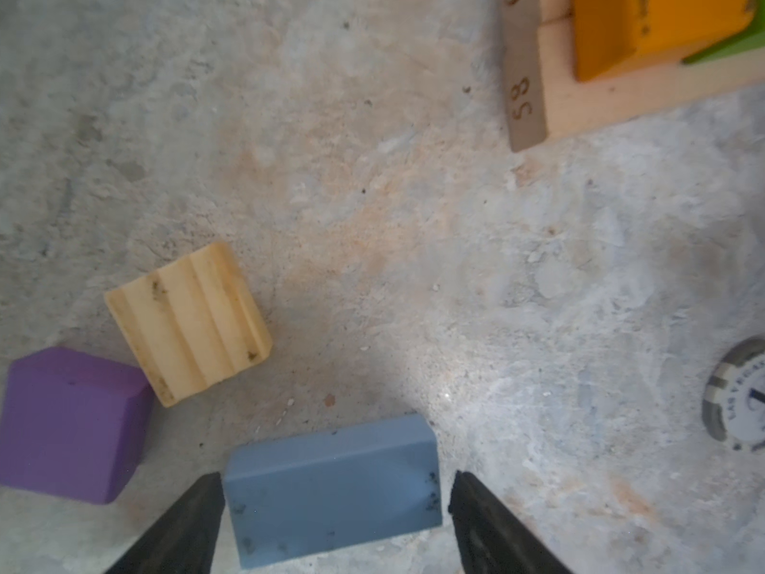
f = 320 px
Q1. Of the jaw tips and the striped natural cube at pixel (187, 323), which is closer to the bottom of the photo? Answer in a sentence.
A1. The jaw tips are nearer the bottom of the photo than the striped natural cube at pixel (187, 323).

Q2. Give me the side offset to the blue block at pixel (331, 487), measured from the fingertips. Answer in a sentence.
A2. For the fingers to line up with the blue block at pixel (331, 487), the hand should shift 1 mm left.

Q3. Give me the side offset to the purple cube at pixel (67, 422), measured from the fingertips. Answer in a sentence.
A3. For the fingers to line up with the purple cube at pixel (67, 422), the hand should shift 65 mm left.

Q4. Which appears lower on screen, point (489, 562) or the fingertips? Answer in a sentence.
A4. Point (489, 562) is lower in the shot.

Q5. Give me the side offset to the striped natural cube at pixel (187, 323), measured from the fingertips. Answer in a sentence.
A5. For the fingers to line up with the striped natural cube at pixel (187, 323), the hand should shift 36 mm left.

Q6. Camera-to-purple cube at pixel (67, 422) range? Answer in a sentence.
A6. The depth of the purple cube at pixel (67, 422) is 79 mm.

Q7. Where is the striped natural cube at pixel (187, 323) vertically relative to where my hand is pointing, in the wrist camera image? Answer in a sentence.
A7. Looking through the wrist camera, the vertical separation between the gripper's forward line and the striped natural cube at pixel (187, 323) is 49 mm up.

